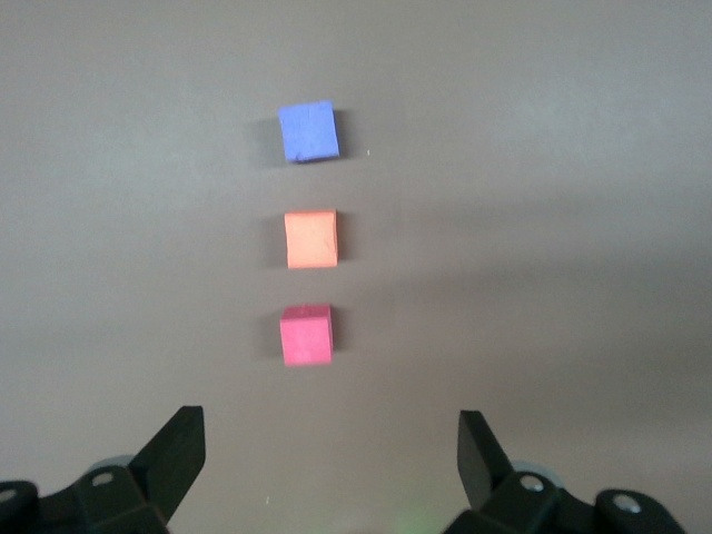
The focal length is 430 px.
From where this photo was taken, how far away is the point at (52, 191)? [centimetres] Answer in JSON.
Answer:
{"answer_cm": 54.9}
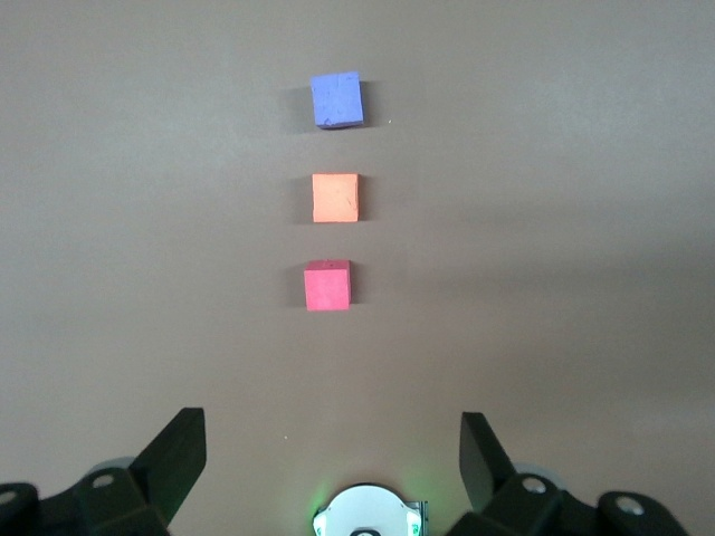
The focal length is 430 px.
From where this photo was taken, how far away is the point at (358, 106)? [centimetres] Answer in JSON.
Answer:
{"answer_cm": 54.8}
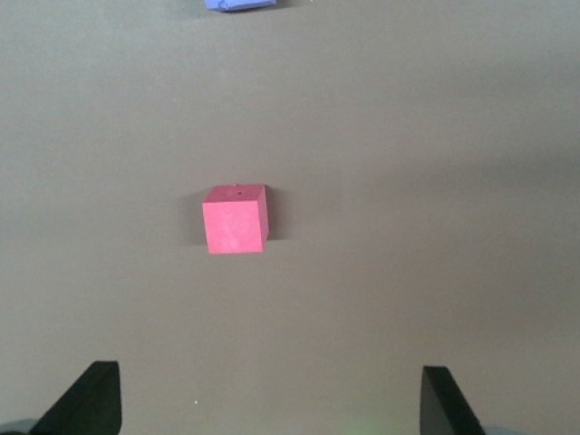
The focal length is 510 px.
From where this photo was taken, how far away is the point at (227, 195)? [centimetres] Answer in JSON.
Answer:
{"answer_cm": 56.3}
